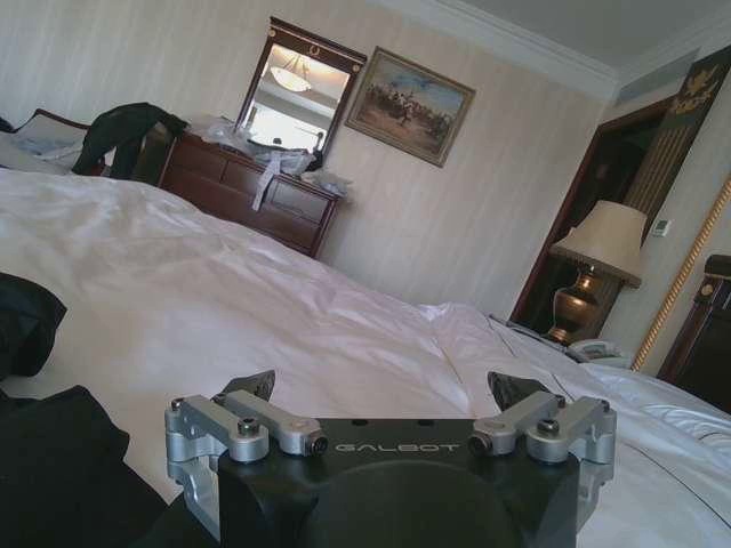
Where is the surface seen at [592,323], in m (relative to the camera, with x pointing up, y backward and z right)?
(-0.237, -2.247, 1.169)

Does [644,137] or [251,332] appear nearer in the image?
[251,332]

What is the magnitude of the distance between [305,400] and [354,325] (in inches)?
16.55

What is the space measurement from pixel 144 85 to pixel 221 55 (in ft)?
2.057

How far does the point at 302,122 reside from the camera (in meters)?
3.355

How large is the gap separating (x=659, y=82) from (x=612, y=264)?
5.033 feet

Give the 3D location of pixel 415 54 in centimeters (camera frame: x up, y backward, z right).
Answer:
(167.0, -333.3, 40.8)

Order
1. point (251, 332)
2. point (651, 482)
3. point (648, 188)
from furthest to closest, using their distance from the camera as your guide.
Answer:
1. point (648, 188)
2. point (251, 332)
3. point (651, 482)

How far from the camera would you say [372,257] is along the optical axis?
3.534m

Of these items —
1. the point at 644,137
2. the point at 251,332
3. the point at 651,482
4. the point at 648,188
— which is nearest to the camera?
the point at 651,482

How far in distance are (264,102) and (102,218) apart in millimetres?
2735

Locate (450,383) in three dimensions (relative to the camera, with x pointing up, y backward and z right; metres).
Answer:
(-0.173, -0.726, 0.146)

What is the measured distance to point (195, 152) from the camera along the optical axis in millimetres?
2964

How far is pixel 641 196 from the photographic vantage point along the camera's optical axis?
2445 millimetres

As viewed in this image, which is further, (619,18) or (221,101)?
(221,101)

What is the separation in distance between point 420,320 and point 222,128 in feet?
7.458

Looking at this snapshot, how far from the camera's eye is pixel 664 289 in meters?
2.014

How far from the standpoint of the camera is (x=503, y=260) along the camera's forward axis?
3533mm

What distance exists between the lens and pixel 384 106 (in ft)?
11.063

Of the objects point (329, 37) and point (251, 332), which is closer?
point (251, 332)

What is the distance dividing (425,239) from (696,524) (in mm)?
3167

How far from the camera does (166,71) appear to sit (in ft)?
10.982

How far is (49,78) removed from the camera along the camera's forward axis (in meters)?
3.355
